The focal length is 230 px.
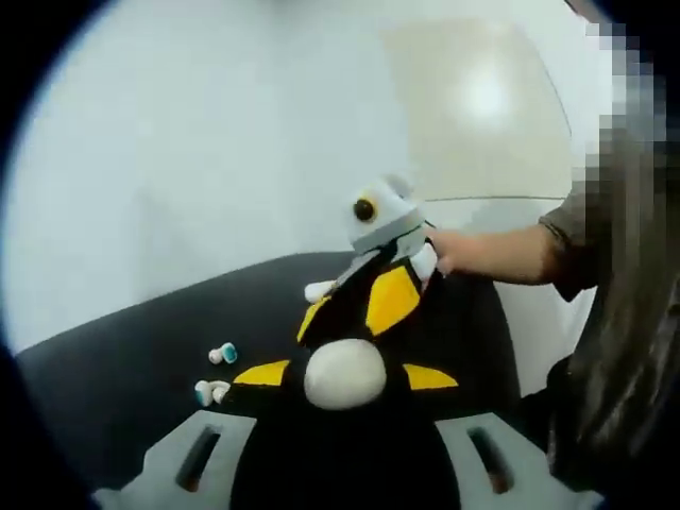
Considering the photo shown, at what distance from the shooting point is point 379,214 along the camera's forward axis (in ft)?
0.73

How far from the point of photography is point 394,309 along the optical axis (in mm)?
133

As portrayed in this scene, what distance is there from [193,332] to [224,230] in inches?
19.19

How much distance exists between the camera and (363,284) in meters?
0.22

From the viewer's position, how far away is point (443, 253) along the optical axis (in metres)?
0.26

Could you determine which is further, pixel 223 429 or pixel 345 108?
pixel 345 108

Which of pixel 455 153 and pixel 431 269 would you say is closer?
pixel 431 269

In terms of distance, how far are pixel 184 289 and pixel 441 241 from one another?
59.5cm

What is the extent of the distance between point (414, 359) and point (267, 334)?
0.16 m

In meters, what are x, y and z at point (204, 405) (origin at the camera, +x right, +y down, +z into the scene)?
(-0.100, 0.101, 0.111)

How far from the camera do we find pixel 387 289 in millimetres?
137

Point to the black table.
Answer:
[128,372]

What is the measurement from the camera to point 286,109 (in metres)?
0.79

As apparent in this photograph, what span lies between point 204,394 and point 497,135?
2.661 ft

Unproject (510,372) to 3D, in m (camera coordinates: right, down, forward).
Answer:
(0.117, 0.079, 0.114)

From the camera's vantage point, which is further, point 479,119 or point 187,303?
point 479,119

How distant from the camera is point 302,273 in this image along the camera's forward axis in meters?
0.51

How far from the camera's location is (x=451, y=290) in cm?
29.2
